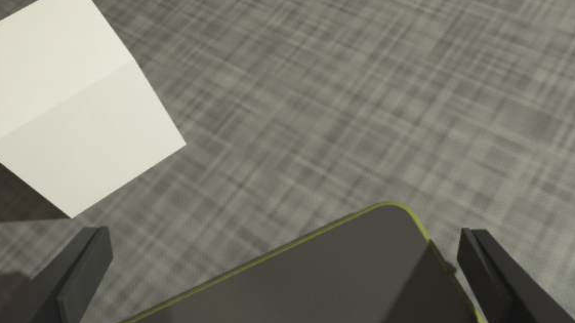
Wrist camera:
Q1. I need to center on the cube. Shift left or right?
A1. left

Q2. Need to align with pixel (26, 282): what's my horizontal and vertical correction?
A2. left by 8.9 cm, down by 2.7 cm

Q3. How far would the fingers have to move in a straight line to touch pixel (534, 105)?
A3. about 10.4 cm

